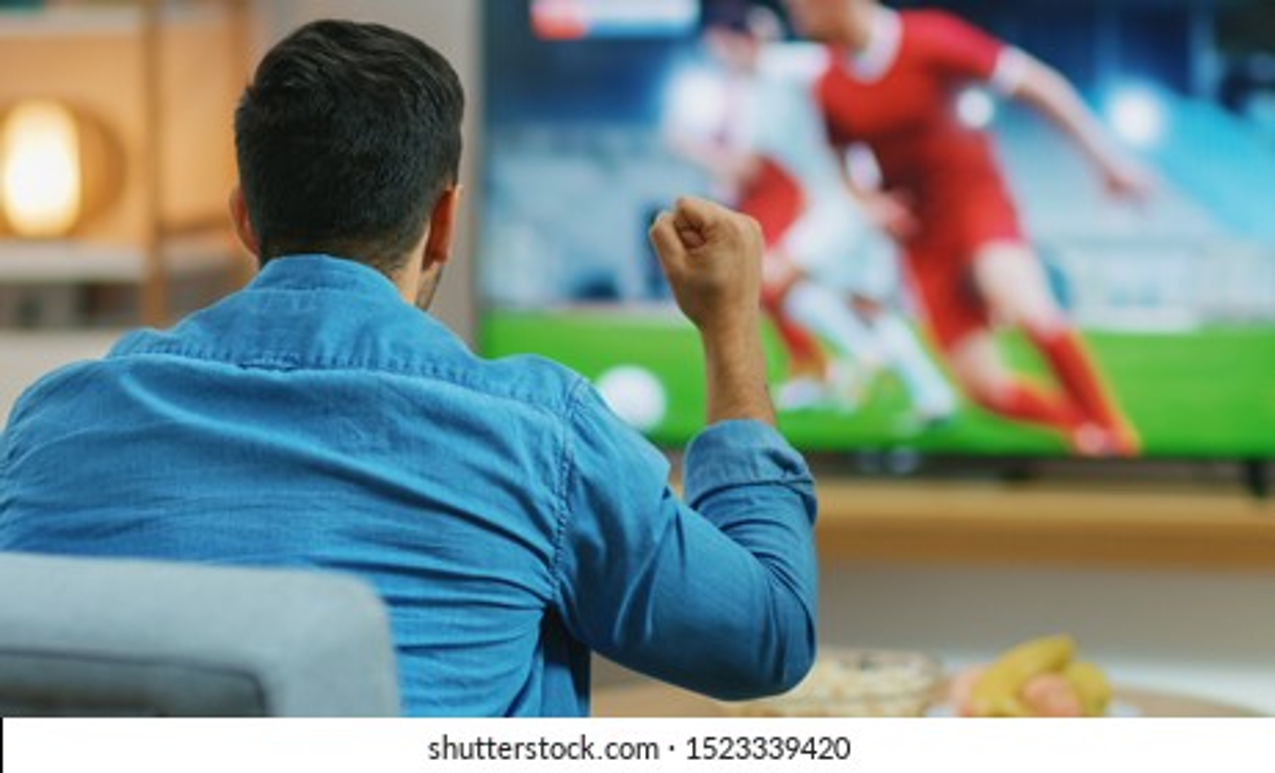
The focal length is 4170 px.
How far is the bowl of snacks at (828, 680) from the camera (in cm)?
374.9
